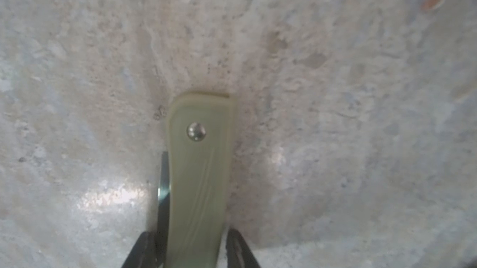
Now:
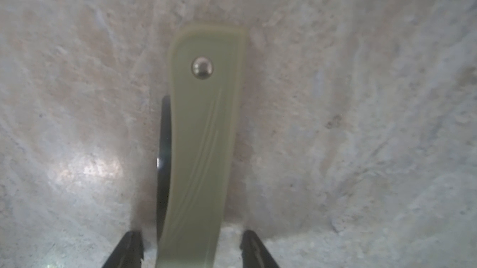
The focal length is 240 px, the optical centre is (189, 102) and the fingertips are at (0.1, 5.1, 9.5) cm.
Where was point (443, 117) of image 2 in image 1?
[270, 88]
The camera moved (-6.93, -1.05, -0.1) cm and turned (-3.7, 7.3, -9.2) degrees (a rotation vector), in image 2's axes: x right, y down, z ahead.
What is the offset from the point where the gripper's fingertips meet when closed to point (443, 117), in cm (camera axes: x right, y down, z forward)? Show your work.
In image 1: (270, 88)
Lens distortion: small
With the camera's turn undone = (270, 88) rotated by (3.7, -7.3, 9.2) degrees = (240, 84)
Shift in x = 240 - 443 = -203 px
Pixels from centre = 240 - 189 = 51 px
Depth = (focal length * move right - pixels from centre * move ahead) / shift = (240 * (-6.93) - 51 * (-0.1)) / (-203) = (-1663.2 - (-5.1)) / (-203) = -1658.1 / (-203) = 8.2 cm
Right of the camera = (x - centre x) * depth / focal length = (443 - 189) * 8.2 / 240 = 8.7 cm
Down from the camera = (y - centre y) * depth / focal length = (117 - 102) * 8.2 / 240 = 0.5 cm
Offset = (right, down, depth) - fingertips = (8.7, 0.5, 8.2) - (0.1, 5.1, 9.5) = (8.6, -4.6, -1.3) cm
Between the fingers? no
